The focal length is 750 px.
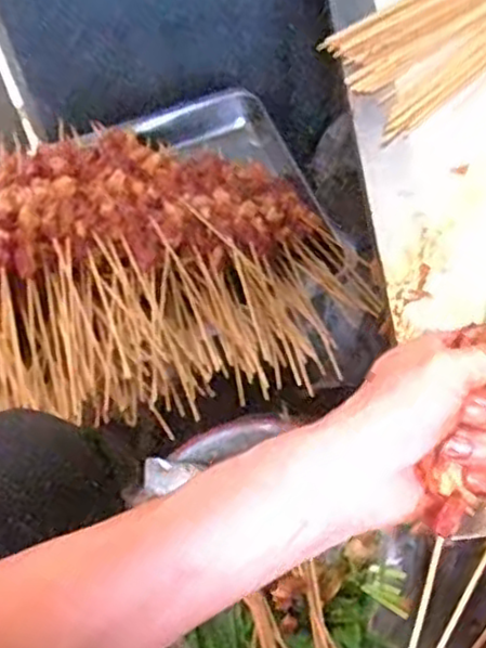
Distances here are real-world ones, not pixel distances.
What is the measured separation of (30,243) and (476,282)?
0.406 m

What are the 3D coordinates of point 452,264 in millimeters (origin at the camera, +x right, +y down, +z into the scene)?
(139, -38, 496)

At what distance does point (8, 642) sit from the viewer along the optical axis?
0.318 metres

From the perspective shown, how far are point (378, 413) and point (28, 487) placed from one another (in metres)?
0.278

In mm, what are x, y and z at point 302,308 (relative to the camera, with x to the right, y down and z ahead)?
(59, -14, 741)

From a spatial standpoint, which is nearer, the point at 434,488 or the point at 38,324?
the point at 434,488

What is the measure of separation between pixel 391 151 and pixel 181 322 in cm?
25.8

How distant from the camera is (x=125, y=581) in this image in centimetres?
32.8

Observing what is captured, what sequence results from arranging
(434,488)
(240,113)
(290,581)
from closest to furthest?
1. (434,488)
2. (290,581)
3. (240,113)

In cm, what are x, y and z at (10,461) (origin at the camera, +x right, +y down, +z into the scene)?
(-15.3, 9.1, 50.0)

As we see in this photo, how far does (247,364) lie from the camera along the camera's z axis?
0.674m

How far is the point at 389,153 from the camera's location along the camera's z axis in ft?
1.845

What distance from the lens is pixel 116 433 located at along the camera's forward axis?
0.655m

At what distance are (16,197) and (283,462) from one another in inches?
18.67

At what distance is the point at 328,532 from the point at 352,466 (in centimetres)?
3.4

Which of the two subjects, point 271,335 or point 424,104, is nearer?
point 424,104

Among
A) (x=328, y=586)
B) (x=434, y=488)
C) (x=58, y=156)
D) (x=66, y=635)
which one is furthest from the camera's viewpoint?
(x=58, y=156)

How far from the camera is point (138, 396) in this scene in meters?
0.656

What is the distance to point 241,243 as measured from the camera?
29.38 inches

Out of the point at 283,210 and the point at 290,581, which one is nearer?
the point at 290,581

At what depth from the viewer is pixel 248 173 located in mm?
806

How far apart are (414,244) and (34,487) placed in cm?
30.3

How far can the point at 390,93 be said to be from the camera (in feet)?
1.975
